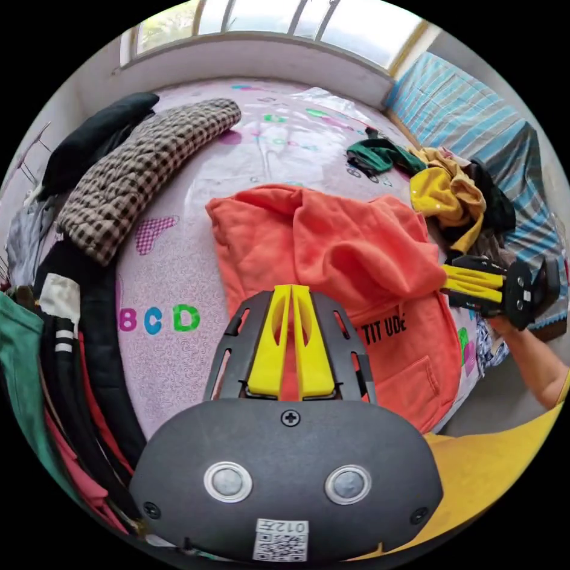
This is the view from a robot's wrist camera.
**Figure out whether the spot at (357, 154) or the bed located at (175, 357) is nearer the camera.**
The bed located at (175, 357)

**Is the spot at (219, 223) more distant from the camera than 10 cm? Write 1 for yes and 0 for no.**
1

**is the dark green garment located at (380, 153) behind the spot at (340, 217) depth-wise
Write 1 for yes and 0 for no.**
1

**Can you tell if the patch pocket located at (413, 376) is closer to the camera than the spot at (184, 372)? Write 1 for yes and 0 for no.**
0

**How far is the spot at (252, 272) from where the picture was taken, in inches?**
9.3 in

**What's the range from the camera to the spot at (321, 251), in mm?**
257 mm

